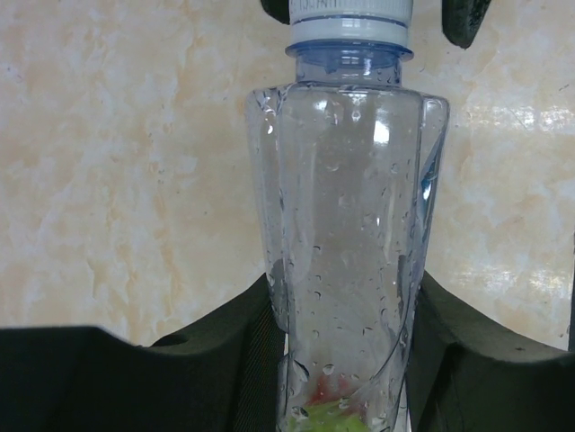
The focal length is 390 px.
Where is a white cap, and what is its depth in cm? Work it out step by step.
Pixel: (362, 20)
Opposite edges: (291, 23), (410, 23)
Size in pixels = 410 - 291 = 119 px
Real size ≈ 2.8 cm
Distance from the camera = focal length * real size / size in pixels = 390 * 2.8 / 119 = 9.2 cm
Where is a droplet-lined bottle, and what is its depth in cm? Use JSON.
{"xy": [349, 130], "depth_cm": 8.1}
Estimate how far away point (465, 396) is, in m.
0.071
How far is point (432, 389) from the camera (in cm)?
9.4
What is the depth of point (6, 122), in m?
0.295
